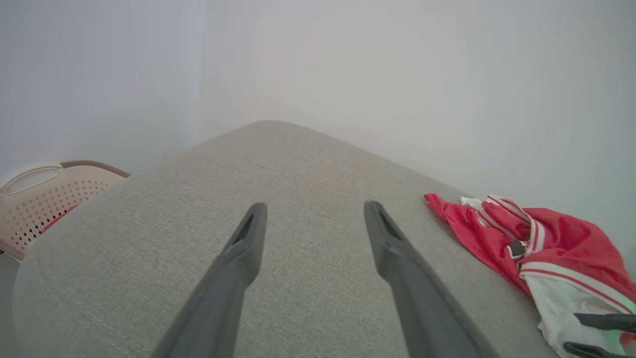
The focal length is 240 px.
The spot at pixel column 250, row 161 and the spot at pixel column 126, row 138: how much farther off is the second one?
About 28.2 cm
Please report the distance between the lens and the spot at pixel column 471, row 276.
About 28.1 cm
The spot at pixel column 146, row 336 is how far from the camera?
About 18.0 cm
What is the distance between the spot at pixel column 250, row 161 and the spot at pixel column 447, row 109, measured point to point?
About 50.5 cm
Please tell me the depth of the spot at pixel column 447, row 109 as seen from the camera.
About 60.5 cm
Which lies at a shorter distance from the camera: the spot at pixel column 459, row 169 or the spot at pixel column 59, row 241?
The spot at pixel column 59, row 241
